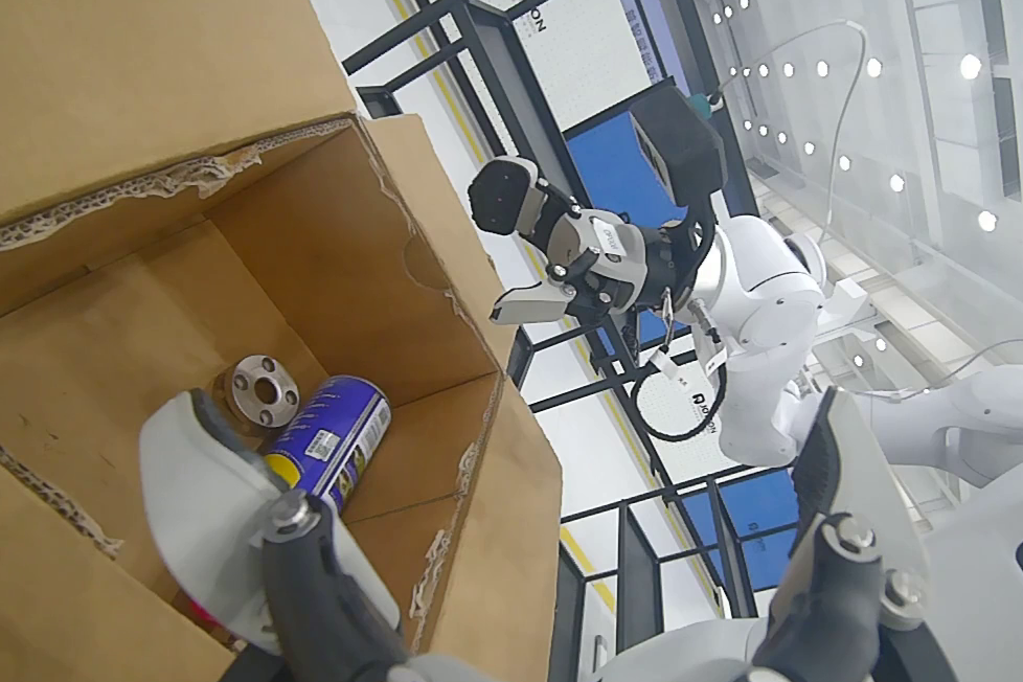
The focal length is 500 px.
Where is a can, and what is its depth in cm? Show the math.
Position in the image: (324, 449)
Endpoints: (296, 415), (370, 456)
Apparent size = √((370 − 296)² + (456 − 415)²) = 85 px
Actual size ≈ 5.7 cm
Distance from the camera = focal length × actual size ÷ apparent size = 500 × 5.7 ÷ 85 = 33.5 cm
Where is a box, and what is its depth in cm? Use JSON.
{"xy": [172, 191], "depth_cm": 19.3}
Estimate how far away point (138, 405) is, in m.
0.280
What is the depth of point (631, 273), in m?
0.333
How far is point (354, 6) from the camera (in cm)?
212.0
